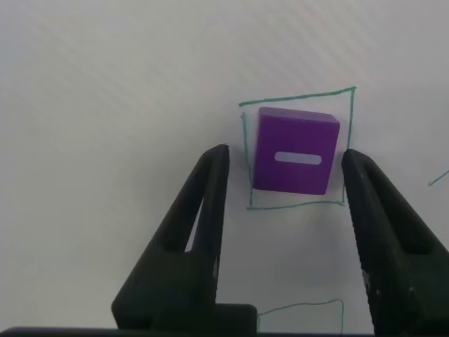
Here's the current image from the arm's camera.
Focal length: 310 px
Not the length, the width: how wide is the purple block near (296, 131)? A rough figure will do. ~30 millimeters
The purple block near (296, 131) — depth? A rough figure will do. ~112 millimeters
